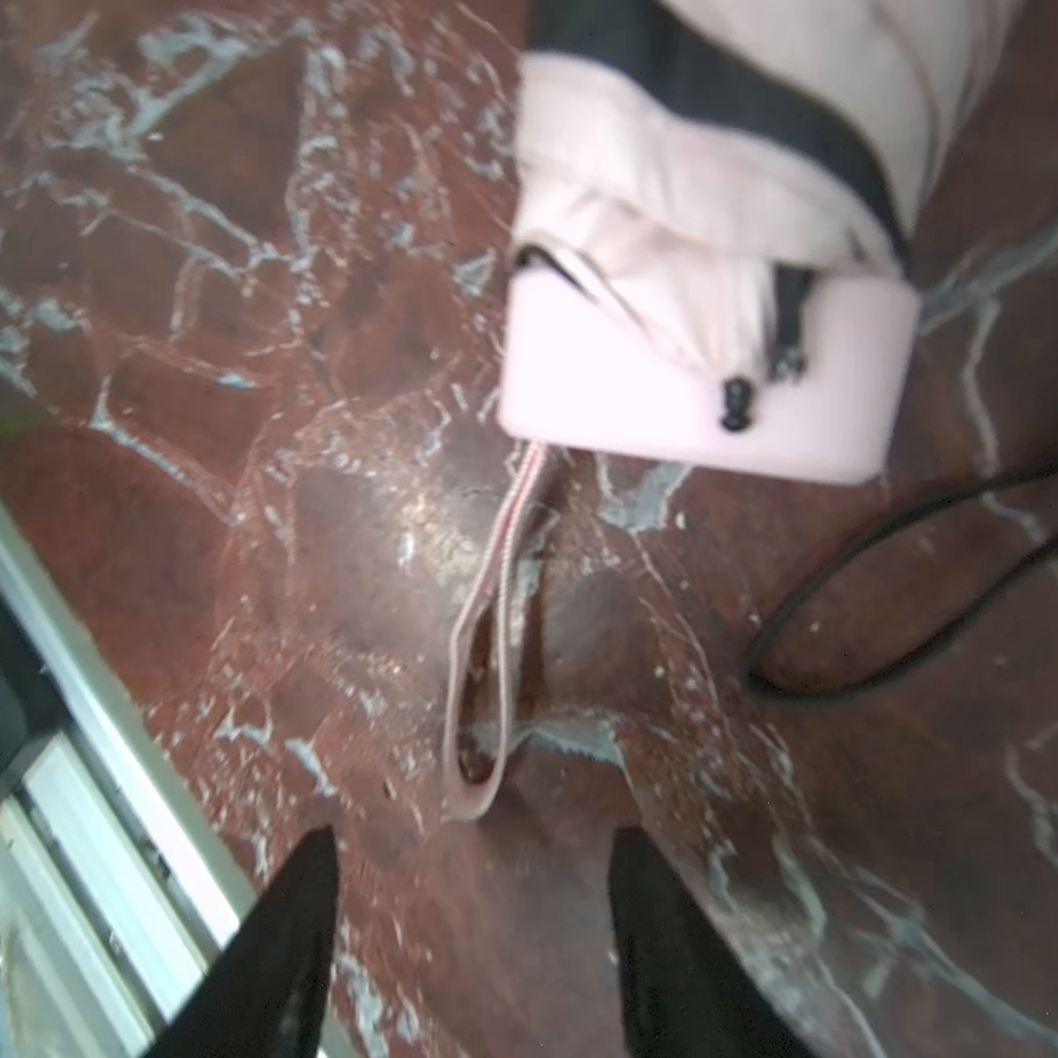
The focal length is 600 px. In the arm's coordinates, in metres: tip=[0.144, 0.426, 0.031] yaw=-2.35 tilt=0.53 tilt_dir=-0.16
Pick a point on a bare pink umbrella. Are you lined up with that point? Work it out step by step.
Bare pink umbrella: pixel (703, 368)
Where the gripper would land: (514, 788)
Gap right in the picture ≈ 0.032 m
Gap up in the picture ≈ 0.070 m
Picture right, in the arm's axes = (cos(yaw), sin(yaw)) = (cos(-2.35), sin(-2.35)) = (-0.703, -0.711)
Picture up, in the arm's axes = (-sin(yaw), cos(yaw)) = (0.711, -0.703)
Move = gap right × picture right + gap up × picture up = 0.032 × (-0.703, -0.711) + 0.070 × (0.711, -0.703) = (0.027, -0.072) m
New position = tip + move = (0.144, 0.426) + (0.027, -0.072) = (0.171, 0.354) m
Distance to move = √(0.027² + (-0.072)²) = 0.077 m
Lined up (within 0.02 m)? 0.077 ≥ 0.02, so no
